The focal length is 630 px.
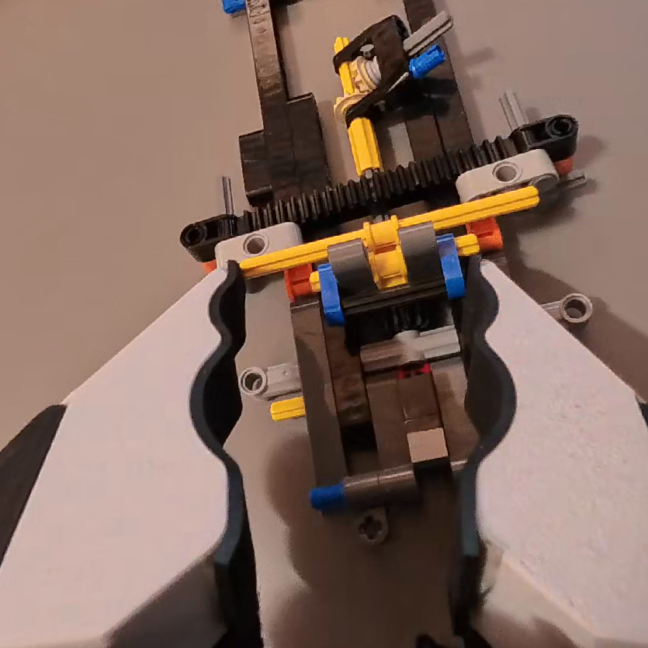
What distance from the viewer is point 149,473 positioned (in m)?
0.08

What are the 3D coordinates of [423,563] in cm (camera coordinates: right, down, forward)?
(2.4, 5.6, 14.3)

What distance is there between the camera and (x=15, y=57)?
0.23 metres

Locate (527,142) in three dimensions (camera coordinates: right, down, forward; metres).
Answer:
(0.050, -0.044, 0.152)

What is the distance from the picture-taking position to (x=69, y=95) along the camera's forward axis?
8.47 inches

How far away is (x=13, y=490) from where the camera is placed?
80 mm

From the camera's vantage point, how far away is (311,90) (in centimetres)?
19.3

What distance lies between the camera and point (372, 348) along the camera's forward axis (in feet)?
0.48

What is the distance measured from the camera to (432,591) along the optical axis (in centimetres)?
14.0

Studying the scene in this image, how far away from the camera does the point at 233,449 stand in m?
0.16

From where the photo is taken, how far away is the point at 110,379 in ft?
0.32

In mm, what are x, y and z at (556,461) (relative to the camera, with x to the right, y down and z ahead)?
(31, 18, 81)
